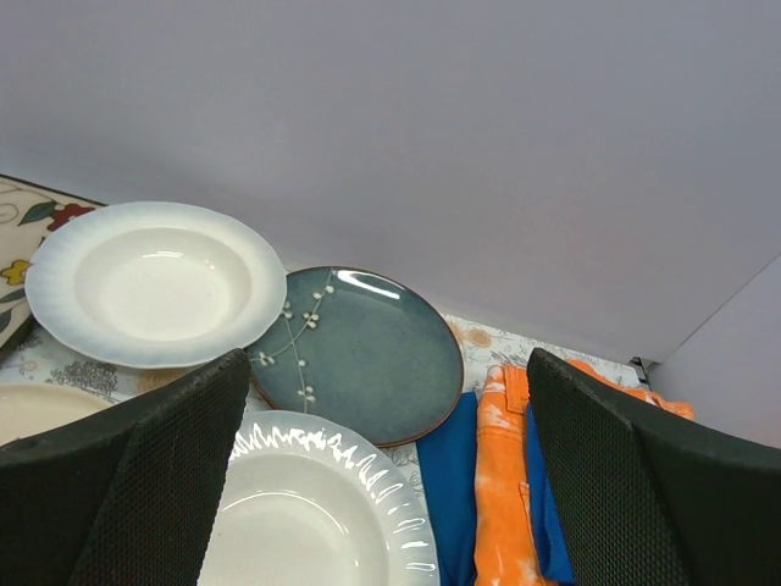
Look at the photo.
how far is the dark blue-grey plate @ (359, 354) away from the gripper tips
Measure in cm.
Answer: Around 32.1 cm
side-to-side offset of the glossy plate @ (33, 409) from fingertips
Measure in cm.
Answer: 25.5 cm to the left
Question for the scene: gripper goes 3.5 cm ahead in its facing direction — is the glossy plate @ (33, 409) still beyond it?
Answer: Yes
